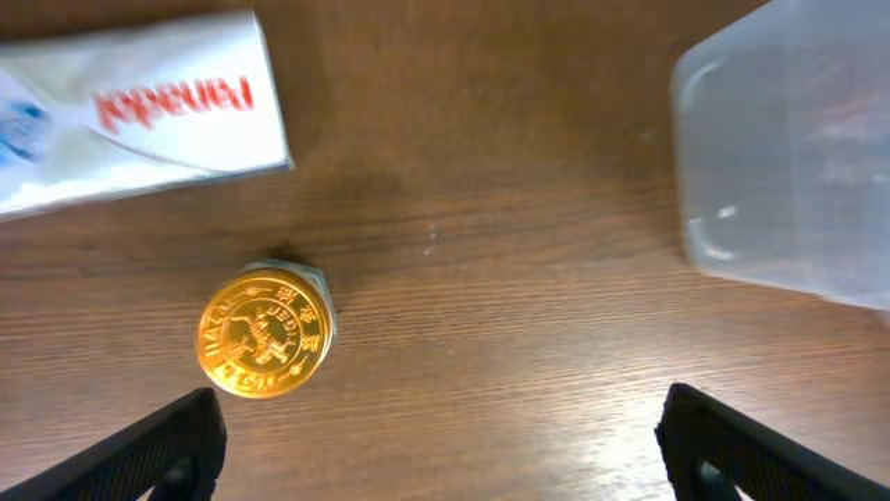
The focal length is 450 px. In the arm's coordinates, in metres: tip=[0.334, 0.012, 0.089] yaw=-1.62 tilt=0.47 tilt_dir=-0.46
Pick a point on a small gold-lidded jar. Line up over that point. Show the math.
Small gold-lidded jar: at (267, 329)
Where the gripper would land: (396, 320)
Error right in the picture ≈ -0.044 m
Error up in the picture ≈ 0.009 m
Picture right, in the arm's axes = (cos(yaw), sin(yaw)) = (cos(-1.62), sin(-1.62)) = (-0.049, -0.999)
Picture up, in the arm's axes = (-sin(yaw), cos(yaw)) = (0.999, -0.049)
Move = error right × picture right + error up × picture up = -0.044 × (-0.049, -0.999) + 0.009 × (0.999, -0.049) = (0.011, 0.044) m
New position = tip + move = (0.334, 0.012) + (0.011, 0.044) = (0.345, 0.056) m
Length of the move = √(0.011² + 0.044²) = 0.045 m
Lined up to begin with (within 0.02 m)? 0.045 ≥ 0.02, so no
